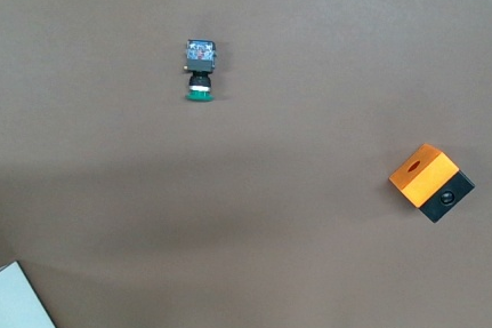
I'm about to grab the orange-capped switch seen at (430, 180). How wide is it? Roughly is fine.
Probably around 9 cm.

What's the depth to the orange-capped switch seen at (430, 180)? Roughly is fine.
It's 57 cm away.

